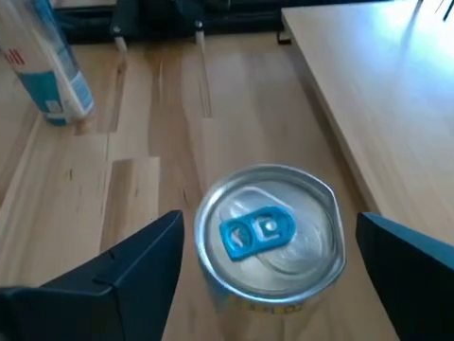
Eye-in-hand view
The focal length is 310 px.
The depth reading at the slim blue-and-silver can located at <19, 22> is 9.4 inches.
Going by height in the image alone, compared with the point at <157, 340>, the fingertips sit higher.
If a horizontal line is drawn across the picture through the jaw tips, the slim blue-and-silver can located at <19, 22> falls above it.
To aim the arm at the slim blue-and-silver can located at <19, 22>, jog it 7.5 inches left and 3.2 inches up.
